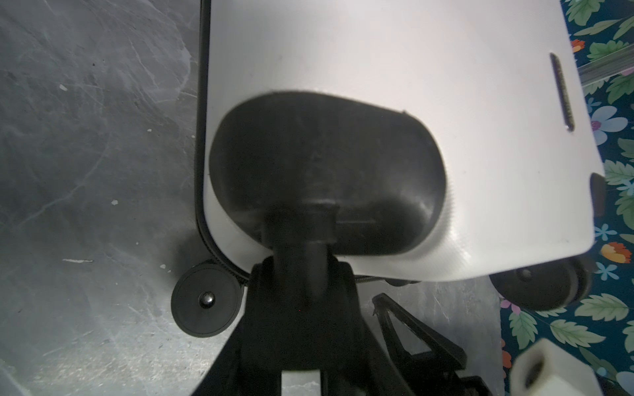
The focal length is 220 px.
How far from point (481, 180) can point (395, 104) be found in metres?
0.050

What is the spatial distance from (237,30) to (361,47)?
4.3cm

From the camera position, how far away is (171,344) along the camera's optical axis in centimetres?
20.9

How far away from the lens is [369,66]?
7.2 centimetres

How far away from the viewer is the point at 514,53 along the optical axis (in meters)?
0.127

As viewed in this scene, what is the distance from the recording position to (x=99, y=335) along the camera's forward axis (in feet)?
0.613

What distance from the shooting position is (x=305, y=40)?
0.069m

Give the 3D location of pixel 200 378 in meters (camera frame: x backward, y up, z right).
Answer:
(-0.062, -0.047, -0.029)

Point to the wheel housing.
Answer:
(326,172)

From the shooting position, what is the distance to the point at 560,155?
135 millimetres

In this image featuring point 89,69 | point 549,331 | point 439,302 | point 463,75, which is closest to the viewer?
point 463,75

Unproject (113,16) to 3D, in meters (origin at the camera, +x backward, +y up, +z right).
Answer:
(-0.224, 0.176, -0.195)

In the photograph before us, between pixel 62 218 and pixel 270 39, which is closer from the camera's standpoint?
pixel 270 39

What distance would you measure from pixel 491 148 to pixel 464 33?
51 mm

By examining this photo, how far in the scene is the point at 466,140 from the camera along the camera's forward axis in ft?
0.286

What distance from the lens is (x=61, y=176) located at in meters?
0.189

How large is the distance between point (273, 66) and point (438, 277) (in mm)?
97

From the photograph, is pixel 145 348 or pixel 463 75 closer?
pixel 463 75
